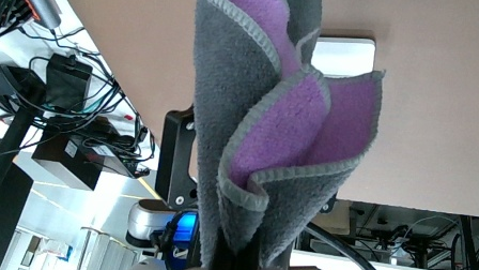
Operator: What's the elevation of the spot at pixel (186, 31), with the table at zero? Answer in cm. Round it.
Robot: about 0 cm
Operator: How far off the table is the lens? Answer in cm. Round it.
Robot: about 42 cm
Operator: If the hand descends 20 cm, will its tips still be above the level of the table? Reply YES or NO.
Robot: YES
